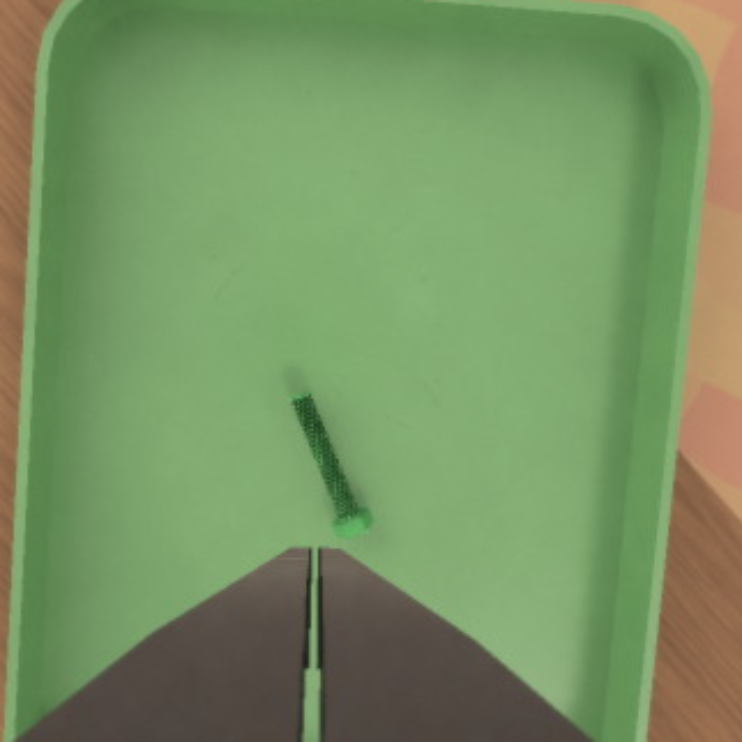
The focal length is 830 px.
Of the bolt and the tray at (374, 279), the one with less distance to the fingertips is the bolt.
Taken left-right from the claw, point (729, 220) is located 5.7 inches to the right.
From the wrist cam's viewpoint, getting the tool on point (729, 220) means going up.
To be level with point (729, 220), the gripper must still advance 5.4 inches.
